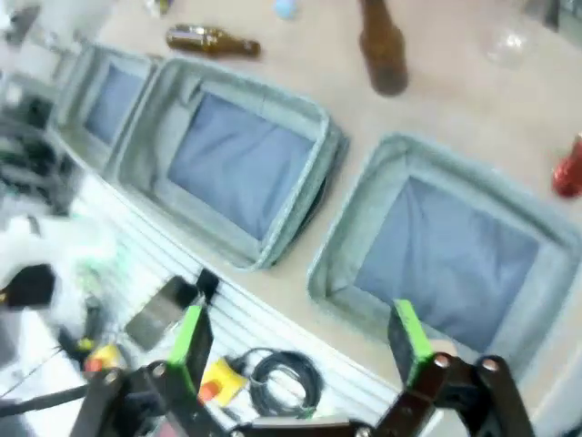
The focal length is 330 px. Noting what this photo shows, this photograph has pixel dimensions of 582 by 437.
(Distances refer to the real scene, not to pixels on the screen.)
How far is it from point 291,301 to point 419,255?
189 millimetres

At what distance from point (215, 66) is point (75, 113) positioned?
0.45 meters

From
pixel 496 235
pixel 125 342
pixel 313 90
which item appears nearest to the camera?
pixel 496 235

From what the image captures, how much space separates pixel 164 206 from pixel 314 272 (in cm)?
29.1

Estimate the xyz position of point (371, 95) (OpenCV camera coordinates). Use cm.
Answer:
(11.3, -18.4, 43.4)

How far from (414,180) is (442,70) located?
173 mm

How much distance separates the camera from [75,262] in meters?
0.71

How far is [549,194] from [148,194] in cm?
61.5

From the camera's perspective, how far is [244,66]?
0.51 m

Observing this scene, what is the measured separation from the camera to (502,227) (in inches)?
13.99

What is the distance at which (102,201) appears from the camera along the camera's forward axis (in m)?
0.81

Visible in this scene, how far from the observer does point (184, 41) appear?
500mm

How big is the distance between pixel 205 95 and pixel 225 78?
0.10 metres

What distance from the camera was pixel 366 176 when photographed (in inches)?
14.68

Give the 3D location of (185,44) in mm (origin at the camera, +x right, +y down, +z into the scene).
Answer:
(-189, -319, 500)

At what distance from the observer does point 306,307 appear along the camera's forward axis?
0.45 metres

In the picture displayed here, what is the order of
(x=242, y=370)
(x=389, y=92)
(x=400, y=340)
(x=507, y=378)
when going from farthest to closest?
1. (x=242, y=370)
2. (x=389, y=92)
3. (x=400, y=340)
4. (x=507, y=378)

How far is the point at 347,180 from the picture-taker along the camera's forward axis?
441 millimetres

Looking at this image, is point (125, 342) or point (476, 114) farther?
point (125, 342)

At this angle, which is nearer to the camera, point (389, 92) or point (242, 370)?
point (389, 92)

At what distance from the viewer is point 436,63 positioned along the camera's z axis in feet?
1.31

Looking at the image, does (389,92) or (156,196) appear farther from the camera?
(156,196)

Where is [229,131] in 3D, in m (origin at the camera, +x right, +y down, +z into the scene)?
(-0.099, -0.148, 0.501)
